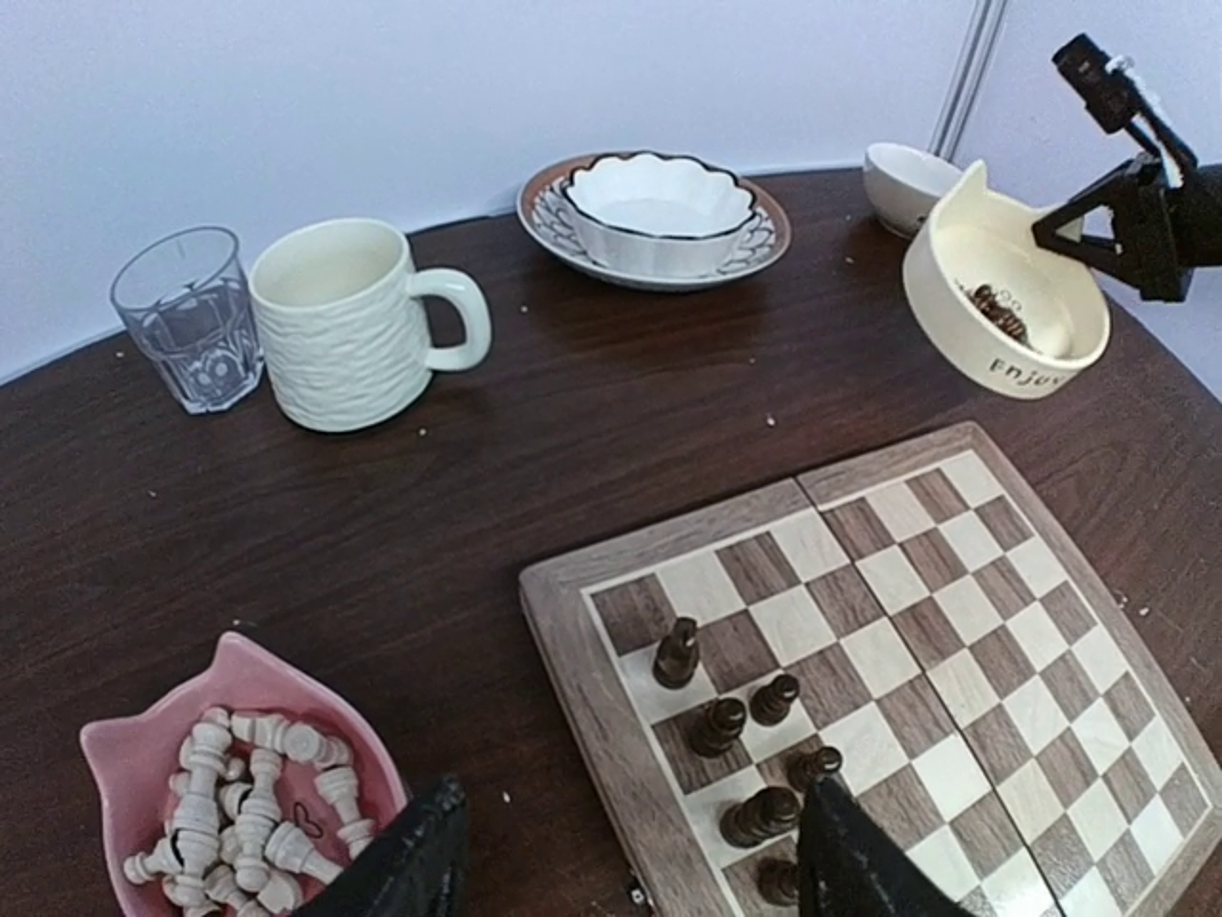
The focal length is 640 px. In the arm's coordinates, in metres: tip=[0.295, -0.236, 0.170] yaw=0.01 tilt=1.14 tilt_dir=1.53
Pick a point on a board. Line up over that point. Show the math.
Board: pixel (1012, 734)
Spot straight below the gripper: (594, 884)
Gap right in the image ≈ 0.181 m
Gap up in the image ≈ 0.047 m
Image right, in the arm's axes = (cos(yaw), sin(yaw)) = (cos(0.01), sin(0.01)) = (1.000, 0.010)
Image up, in the arm's axes = (-sin(yaw), cos(yaw)) = (-0.010, 1.000)
Move = gap right × image right + gap up × image up = 0.181 × (1.000, 0.010) + 0.047 × (-0.010, 1.000) = (0.181, 0.049) m
Target = tip + move = (0.295, -0.236) + (0.181, 0.049) = (0.476, -0.187) m
Length of the move = √(0.181² + 0.049²) = 0.188 m
Lined up before moving (within 0.02 m)? 0.188 ≥ 0.02, so no
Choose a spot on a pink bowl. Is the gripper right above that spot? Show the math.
Pink bowl: pixel (134, 749)
Spot straight below the gripper: (594, 884)
Gap right in the image ≈ -0.181 m
Gap up in the image ≈ 0.017 m
Image right, in the arm's axes = (cos(yaw), sin(yaw)) = (cos(0.01), sin(0.01)) = (1.000, 0.010)
Image up, in the arm's axes = (-sin(yaw), cos(yaw)) = (-0.010, 1.000)
Move = gap right × image right + gap up × image up = -0.181 × (1.000, 0.010) + 0.017 × (-0.010, 1.000) = (-0.181, 0.015) m
Target = tip + move = (0.295, -0.236) + (-0.181, 0.015) = (0.114, -0.221) m
Length of the move = √((-0.181)² + 0.015²) = 0.182 m
Lined up (within 0.02 m)? 0.182 ≥ 0.02, so no
